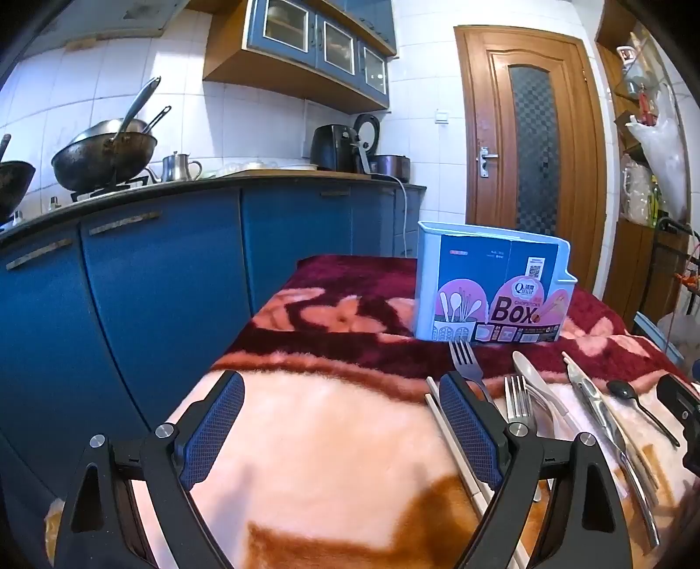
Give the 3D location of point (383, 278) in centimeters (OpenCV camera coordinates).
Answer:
(6.3, -3.5, 43.7)

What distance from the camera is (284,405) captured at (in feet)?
0.593

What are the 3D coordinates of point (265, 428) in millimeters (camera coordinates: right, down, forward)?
(-52, 86, 160)

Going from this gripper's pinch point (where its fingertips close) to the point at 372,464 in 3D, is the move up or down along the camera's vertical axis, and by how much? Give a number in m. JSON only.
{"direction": "down", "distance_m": 0.060}

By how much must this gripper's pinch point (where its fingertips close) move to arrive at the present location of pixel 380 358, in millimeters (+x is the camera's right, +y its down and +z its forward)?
(32, 17, 101)

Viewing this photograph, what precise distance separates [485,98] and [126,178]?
1685 mm

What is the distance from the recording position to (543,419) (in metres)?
0.141

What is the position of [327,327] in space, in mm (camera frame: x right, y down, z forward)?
(-20, 33, 317)

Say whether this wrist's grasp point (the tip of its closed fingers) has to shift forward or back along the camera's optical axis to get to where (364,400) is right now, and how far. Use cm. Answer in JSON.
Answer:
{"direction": "forward", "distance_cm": 5.4}

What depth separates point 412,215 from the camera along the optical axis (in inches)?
57.36

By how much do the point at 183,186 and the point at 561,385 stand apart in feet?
2.123

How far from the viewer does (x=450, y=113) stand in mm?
1217

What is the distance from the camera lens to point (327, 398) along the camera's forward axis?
18.8 cm

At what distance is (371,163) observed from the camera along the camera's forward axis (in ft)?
4.491

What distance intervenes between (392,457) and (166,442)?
0.411 feet

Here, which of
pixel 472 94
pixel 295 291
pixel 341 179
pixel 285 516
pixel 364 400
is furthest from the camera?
pixel 472 94

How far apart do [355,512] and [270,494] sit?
0.047 m

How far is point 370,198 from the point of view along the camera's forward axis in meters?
1.050

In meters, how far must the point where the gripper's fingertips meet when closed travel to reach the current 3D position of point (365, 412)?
0.063

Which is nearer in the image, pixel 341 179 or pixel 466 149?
pixel 341 179

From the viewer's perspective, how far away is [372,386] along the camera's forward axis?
0.198 m

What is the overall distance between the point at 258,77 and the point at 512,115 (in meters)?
1.314

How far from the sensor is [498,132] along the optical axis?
1.094 meters

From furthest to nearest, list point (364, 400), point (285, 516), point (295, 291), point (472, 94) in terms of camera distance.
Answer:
point (472, 94) → point (295, 291) → point (364, 400) → point (285, 516)

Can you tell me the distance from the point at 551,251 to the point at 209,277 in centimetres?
61.5

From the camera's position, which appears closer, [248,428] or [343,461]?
[343,461]

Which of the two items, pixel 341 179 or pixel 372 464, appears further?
pixel 341 179
